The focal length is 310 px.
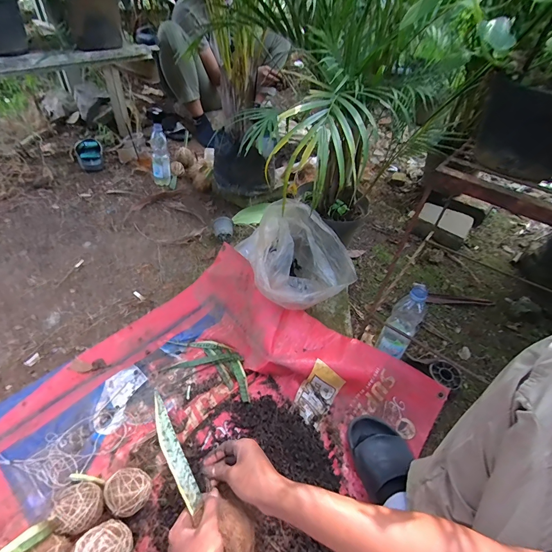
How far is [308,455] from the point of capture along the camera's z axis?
23.69 inches

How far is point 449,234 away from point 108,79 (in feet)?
5.381

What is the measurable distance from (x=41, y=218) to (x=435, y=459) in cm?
135.3

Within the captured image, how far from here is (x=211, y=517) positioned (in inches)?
15.28

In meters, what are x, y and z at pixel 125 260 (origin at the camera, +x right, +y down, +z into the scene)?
(-0.487, -0.050, 1.002)

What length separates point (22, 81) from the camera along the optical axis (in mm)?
1528

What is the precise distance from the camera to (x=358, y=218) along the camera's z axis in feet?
2.983

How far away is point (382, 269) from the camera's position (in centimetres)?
107.7

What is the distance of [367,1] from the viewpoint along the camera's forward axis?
581 mm

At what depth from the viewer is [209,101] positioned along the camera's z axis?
5.669 feet

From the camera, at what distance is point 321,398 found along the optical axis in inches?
27.51

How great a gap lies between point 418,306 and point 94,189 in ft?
4.256

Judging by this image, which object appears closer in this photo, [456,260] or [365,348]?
[365,348]

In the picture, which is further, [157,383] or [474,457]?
[157,383]

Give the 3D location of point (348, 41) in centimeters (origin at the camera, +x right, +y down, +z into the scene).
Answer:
(14.6, -47.3, 62.7)

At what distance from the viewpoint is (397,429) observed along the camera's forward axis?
2.164 feet

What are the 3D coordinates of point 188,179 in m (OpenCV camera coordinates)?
(-0.388, -0.428, 1.383)

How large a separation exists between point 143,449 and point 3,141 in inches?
64.43

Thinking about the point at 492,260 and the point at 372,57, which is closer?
the point at 372,57

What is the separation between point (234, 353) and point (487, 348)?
27.50 inches

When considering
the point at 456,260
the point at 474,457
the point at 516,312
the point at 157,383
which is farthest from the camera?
the point at 456,260

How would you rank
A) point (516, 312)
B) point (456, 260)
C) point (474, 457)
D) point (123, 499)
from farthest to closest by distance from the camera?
point (456, 260) → point (516, 312) → point (123, 499) → point (474, 457)

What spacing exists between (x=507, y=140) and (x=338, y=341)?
513 millimetres
